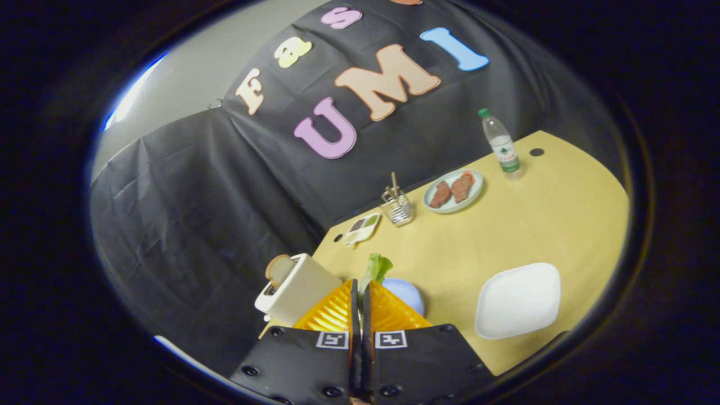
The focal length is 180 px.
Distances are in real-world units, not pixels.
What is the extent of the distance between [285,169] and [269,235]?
0.468 m

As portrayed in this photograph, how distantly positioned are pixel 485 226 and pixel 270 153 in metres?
1.132

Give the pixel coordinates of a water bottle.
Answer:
(501, 147)

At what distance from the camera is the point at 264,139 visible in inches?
36.61

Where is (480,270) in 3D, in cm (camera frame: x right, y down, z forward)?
(22.2, 13.4, 28.8)

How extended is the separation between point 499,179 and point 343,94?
0.751 meters

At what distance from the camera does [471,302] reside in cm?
24.2

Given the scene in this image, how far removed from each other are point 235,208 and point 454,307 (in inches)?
39.42

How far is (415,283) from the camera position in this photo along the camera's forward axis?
37.0 cm

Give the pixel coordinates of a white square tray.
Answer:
[517, 300]

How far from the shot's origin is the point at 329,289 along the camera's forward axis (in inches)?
17.85

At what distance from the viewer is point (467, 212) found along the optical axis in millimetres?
450

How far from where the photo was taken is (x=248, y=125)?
2.883 feet

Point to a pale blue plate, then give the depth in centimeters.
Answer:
(405, 293), 33.8 centimeters

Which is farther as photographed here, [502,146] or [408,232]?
[408,232]

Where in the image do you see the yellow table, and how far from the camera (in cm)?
(495, 230), 33.6 cm

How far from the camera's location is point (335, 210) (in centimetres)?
112.0

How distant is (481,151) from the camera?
0.670 meters

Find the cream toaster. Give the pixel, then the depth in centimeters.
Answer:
(295,288), 37.4 centimeters

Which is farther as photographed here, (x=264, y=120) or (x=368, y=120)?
(x=264, y=120)

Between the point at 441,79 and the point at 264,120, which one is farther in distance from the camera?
the point at 264,120

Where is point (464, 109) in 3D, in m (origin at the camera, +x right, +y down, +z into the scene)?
(0.418, -0.482, 0.585)

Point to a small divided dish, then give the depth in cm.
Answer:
(362,227), 75.0 cm
